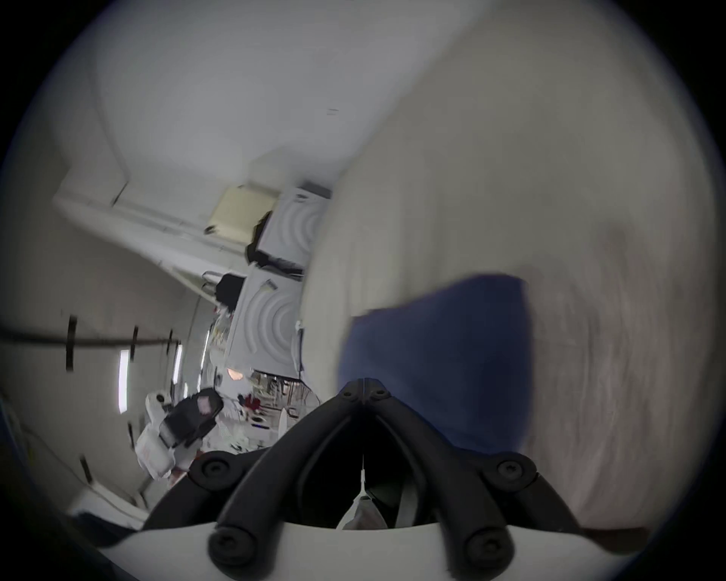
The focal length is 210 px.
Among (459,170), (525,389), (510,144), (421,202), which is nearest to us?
(525,389)

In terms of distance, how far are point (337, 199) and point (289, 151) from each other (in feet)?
2.229

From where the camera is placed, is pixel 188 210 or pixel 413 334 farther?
pixel 188 210

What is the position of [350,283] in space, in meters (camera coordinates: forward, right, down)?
(0.428, -0.025, -0.014)

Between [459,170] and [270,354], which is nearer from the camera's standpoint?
[459,170]

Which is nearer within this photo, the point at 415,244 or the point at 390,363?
the point at 390,363

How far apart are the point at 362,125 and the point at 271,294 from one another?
3.577ft

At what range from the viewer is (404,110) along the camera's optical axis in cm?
47.9

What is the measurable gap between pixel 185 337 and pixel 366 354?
3965 mm

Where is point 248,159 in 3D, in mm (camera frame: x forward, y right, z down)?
(1291, -880, -1005)

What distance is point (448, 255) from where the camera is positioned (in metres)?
0.194

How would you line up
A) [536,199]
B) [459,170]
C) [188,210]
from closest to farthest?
[536,199]
[459,170]
[188,210]

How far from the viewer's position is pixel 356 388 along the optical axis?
9.7 cm

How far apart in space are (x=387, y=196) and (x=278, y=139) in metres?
1.245

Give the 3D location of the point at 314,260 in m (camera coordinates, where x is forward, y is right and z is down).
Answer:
(0.984, -0.229, -0.142)

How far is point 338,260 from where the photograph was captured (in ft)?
1.889

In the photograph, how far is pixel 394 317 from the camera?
0.823 ft

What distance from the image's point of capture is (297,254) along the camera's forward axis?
1.276 metres

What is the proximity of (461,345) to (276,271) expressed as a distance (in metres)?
1.269

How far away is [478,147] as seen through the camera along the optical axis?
179 millimetres

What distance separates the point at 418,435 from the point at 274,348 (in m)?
1.190

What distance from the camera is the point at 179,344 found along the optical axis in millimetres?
2710

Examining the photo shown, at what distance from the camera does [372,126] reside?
96.0 centimetres
